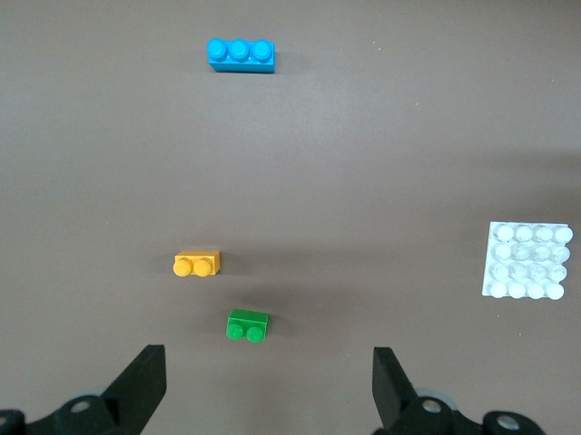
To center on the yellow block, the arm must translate left.
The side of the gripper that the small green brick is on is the left.
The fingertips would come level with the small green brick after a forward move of 38.1 cm.
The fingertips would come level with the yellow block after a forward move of 36.2 cm.
